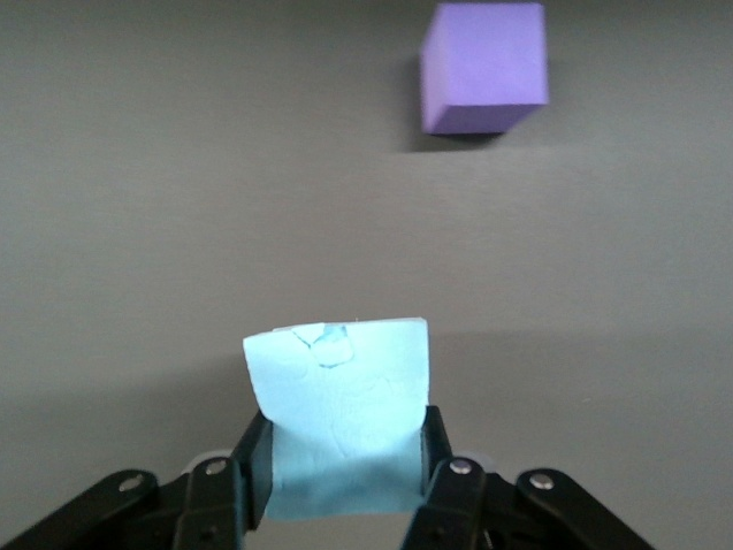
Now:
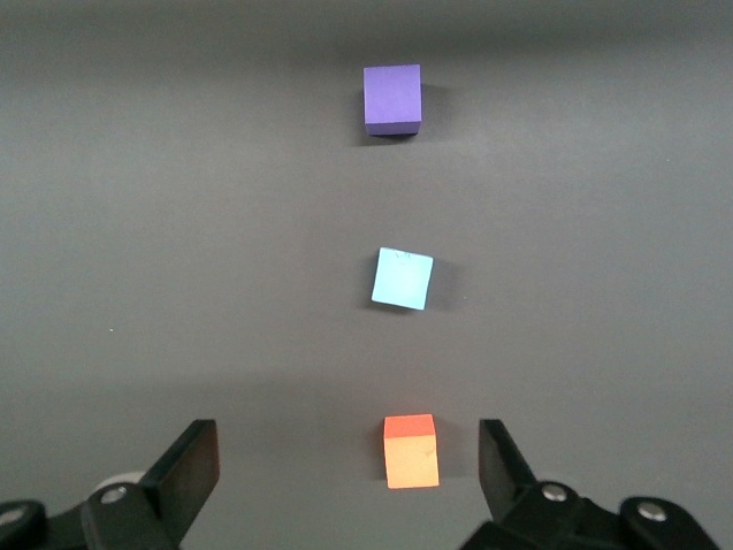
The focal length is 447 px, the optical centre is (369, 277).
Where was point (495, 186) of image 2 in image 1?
[629, 220]
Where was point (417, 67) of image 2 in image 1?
[536, 8]
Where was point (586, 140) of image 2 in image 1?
out of view
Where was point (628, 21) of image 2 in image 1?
out of view
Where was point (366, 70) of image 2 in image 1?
[446, 10]
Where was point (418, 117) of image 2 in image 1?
[538, 97]
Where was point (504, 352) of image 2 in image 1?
[650, 488]
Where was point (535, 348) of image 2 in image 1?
[697, 477]
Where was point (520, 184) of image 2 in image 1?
[666, 216]
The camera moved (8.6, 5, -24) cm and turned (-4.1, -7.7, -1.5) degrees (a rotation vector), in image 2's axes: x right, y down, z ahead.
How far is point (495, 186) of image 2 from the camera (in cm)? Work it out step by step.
Same point in image 1: (629, 220)
Lens distortion: small
Without the rotation = (629, 220) rotated by (4.1, 7.7, 1.5) degrees = (723, 188)
Parallax in x = 723 - 495 = 228 px
Pixels from centre = 723 - 369 = 354 px
Depth = (focal length × move right - pixels from centre × move ahead) / parallax = (447 × 8.6 - 354 × (-24)) / 228 = (3844.2 - (-8496)) / 228 = 12340.2 / 228 = 54.1 cm
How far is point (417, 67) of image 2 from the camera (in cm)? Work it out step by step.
Same point in image 1: (536, 8)
Lens distortion: small
Without the rotation = (536, 8) rotated by (4.1, 7.7, 1.5) degrees = (628, -52)
Parallax in x = 628 - 417 = 211 px
Pixels from centre = 628 - 369 = 259 px
Depth = (focal length × move right - pixels from centre × move ahead) / parallax = (447 × 8.6 - 259 × (-24)) / 211 = (3844.2 - (-6216)) / 211 = 10060.2 / 211 = 47.7 cm
